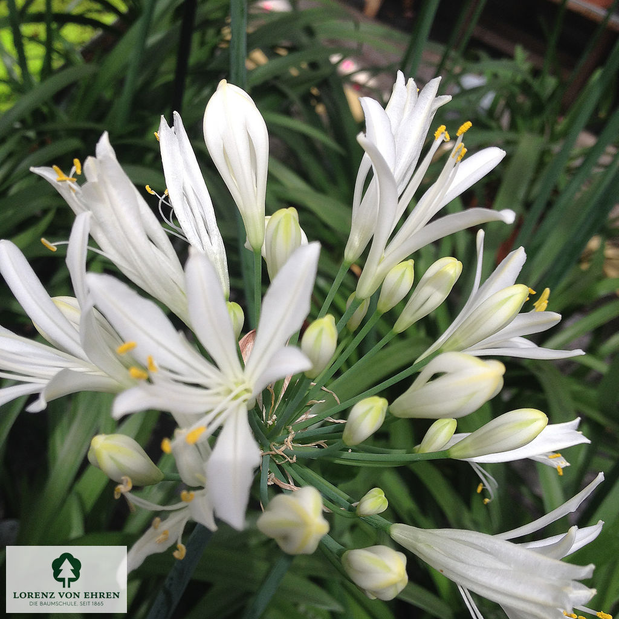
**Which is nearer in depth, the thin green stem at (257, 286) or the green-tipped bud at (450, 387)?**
green-tipped bud

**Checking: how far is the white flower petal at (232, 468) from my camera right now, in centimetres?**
14.3

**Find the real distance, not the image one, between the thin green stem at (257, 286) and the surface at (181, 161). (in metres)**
0.038

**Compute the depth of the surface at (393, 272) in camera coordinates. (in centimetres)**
19.2

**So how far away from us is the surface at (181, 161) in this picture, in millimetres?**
193

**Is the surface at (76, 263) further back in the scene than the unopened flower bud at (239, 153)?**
No

